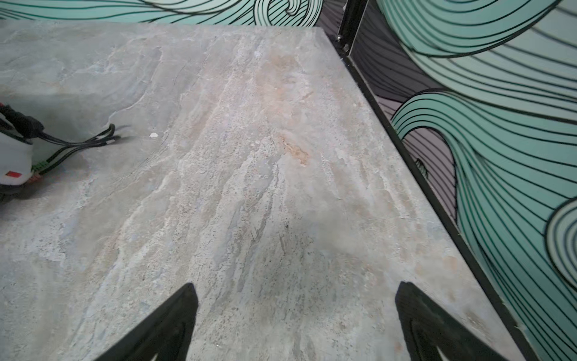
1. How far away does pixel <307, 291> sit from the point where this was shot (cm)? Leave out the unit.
18.8
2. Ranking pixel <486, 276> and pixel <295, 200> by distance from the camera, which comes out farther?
pixel <486, 276>
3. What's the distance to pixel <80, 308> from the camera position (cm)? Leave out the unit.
15.8
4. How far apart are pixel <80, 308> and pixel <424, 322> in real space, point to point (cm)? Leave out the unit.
23.5
